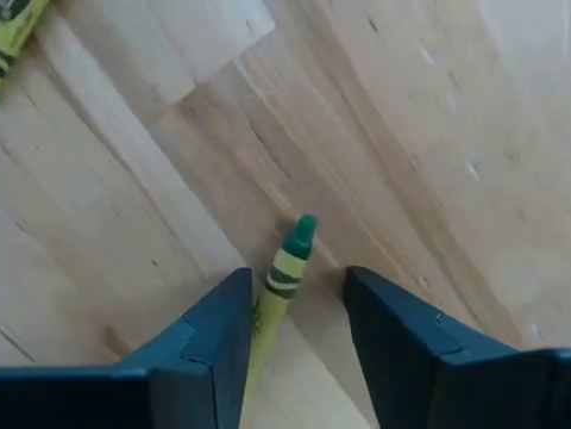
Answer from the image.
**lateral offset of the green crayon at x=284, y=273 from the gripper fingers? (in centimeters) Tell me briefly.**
Just about 0.4 centimetres left.

